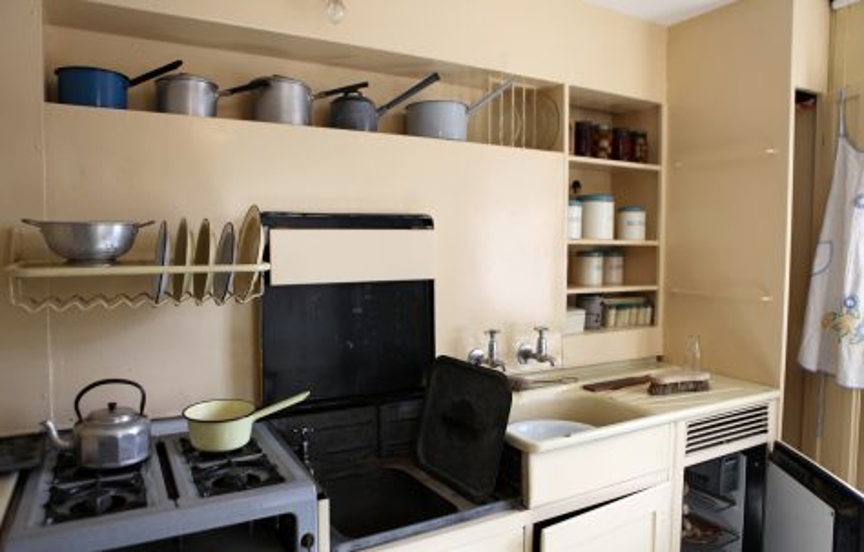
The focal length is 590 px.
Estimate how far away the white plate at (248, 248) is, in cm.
154.7
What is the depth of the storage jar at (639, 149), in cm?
248.0
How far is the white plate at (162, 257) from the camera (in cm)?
136.7
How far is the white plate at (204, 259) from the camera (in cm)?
152.1
